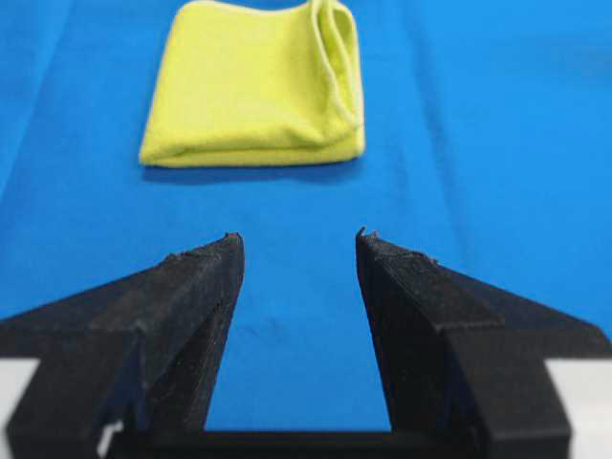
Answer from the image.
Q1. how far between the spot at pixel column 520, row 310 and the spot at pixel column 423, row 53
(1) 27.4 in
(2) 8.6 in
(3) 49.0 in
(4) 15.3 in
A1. 4

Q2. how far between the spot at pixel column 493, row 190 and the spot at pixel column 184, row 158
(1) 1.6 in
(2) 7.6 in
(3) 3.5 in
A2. 2

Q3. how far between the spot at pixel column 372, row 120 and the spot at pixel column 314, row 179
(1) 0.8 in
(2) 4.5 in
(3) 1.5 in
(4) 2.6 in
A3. 4

